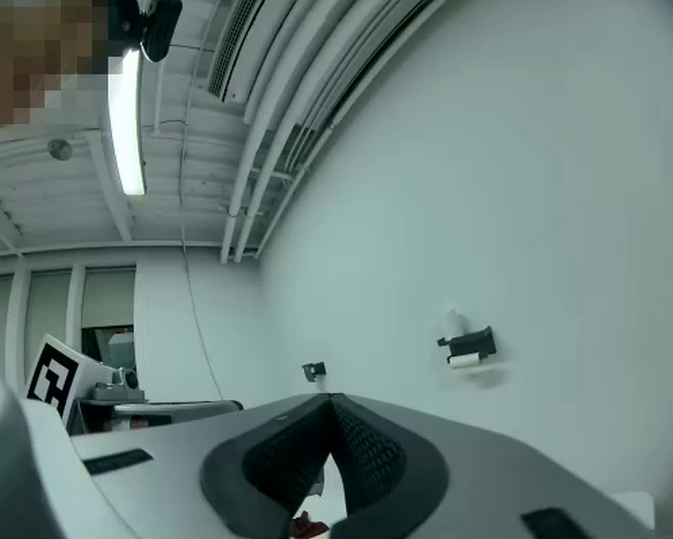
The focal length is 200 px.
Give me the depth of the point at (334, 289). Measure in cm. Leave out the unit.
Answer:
133.6
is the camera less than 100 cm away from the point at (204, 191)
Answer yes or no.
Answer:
No
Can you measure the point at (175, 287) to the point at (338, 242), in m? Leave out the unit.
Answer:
2.230
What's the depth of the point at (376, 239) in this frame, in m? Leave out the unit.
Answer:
1.053
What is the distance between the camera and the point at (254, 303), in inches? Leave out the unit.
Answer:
100.8
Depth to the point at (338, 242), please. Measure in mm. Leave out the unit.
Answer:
1321
